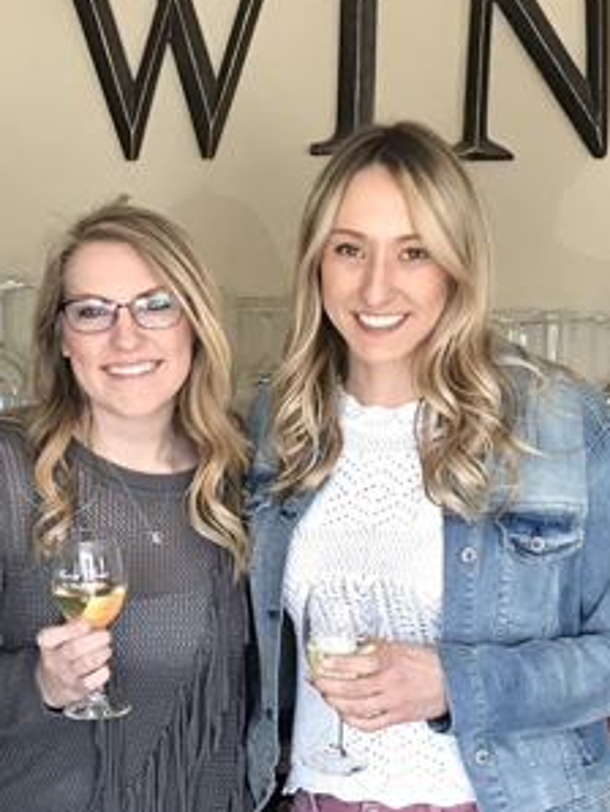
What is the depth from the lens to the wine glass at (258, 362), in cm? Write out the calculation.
Opposite edges: (246, 296), (246, 414)
True size across the line of sight ≈ 21.6 cm
Size in the image = 414 - 296 = 118 px
Focal length ≈ 1340 px
Distance = focal length × true size / size in the image = 1340 × 21.6 / 118 = 245.3 cm
